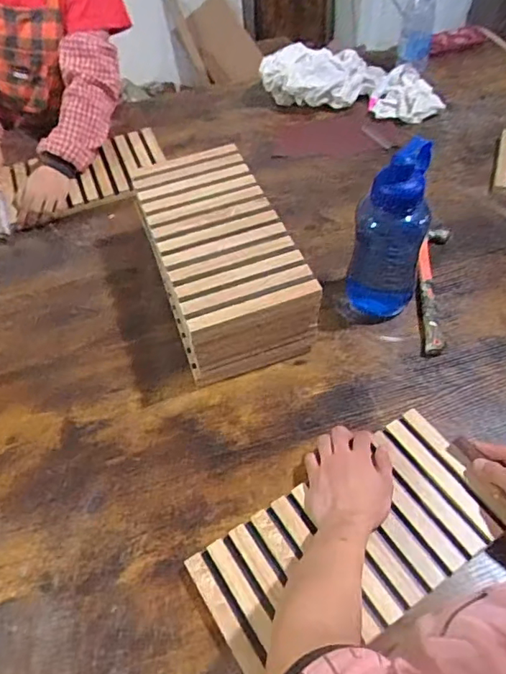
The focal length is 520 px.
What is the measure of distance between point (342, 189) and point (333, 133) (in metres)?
0.171

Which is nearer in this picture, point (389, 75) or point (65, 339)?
point (65, 339)

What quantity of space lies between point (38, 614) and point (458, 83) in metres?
1.314

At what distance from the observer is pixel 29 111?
47.74 inches

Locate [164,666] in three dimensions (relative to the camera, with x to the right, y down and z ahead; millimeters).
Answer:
(-98, 363, 578)

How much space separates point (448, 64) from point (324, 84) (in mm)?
332

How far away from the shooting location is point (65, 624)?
1.987 ft

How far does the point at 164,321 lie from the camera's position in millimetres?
887

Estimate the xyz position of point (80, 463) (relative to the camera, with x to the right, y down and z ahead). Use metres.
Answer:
(-0.242, 0.178, 0.735)

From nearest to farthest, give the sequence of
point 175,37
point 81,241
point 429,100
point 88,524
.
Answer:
point 88,524
point 81,241
point 429,100
point 175,37

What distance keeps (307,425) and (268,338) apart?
0.451 feet

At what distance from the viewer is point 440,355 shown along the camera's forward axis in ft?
2.613

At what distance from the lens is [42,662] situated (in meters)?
0.584

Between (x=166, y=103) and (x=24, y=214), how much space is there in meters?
0.494

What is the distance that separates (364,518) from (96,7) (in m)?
1.064

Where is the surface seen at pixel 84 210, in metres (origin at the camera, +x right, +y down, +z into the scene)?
(-0.336, -0.253, 1.047)

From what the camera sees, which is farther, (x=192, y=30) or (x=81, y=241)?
(x=192, y=30)

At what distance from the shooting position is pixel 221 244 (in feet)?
2.492

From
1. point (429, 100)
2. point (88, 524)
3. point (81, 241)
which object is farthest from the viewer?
point (429, 100)

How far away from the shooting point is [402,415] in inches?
29.34

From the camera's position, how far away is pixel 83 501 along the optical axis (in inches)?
27.67

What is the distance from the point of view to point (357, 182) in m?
1.084

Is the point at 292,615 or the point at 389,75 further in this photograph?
the point at 389,75
